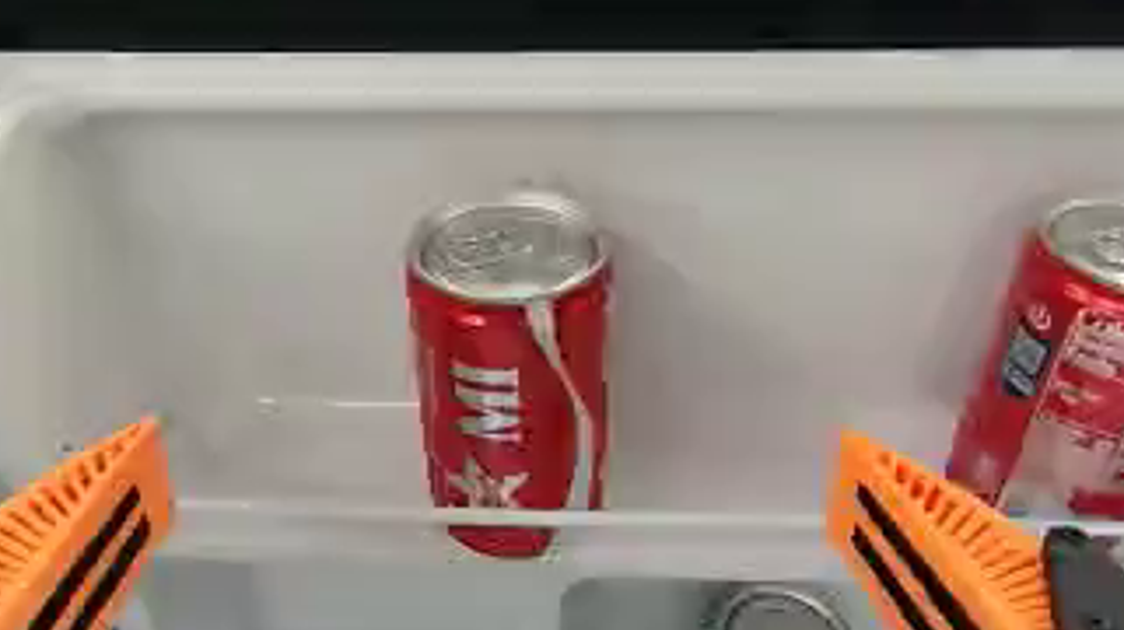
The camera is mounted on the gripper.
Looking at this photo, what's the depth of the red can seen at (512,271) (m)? Approximately 0.218 m
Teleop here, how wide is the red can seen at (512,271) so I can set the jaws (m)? Approximately 0.049 m
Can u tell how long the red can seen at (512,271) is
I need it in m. Approximately 0.089 m
